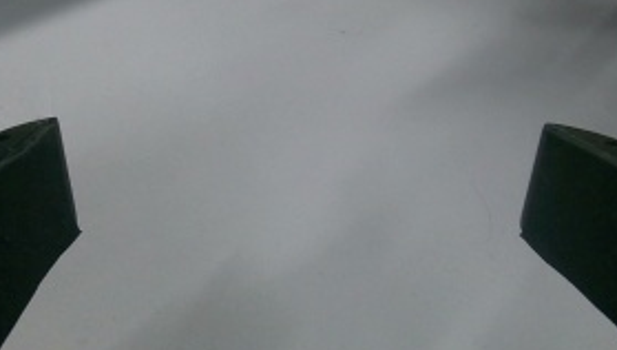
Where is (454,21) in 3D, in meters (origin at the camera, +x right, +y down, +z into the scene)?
(0.070, -0.074, 0.235)

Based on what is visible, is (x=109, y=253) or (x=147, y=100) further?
(x=147, y=100)

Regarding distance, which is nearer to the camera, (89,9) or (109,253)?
(109,253)

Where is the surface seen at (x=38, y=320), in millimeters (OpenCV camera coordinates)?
(-74, 40, 127)

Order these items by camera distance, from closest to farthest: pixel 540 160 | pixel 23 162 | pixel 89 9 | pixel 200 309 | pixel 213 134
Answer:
pixel 23 162, pixel 540 160, pixel 200 309, pixel 213 134, pixel 89 9

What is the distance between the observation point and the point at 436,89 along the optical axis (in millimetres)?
205

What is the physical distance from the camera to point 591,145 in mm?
85

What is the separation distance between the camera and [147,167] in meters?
0.160

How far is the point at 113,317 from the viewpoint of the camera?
13.1 cm

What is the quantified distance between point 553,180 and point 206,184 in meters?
0.104

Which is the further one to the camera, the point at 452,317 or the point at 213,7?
the point at 213,7

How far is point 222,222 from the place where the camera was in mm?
153

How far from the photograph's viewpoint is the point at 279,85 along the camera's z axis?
19.2 cm

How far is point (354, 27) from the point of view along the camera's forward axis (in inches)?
8.68

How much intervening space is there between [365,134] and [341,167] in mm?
20

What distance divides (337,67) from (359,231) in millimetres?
77

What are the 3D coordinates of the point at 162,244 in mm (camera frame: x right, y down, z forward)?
(-45, 21, 145)

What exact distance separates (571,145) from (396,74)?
125mm

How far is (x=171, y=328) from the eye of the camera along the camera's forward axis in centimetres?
13.2

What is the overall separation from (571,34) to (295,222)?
17.9 cm

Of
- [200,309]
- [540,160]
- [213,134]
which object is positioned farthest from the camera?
[213,134]

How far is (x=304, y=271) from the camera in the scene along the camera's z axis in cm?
14.8
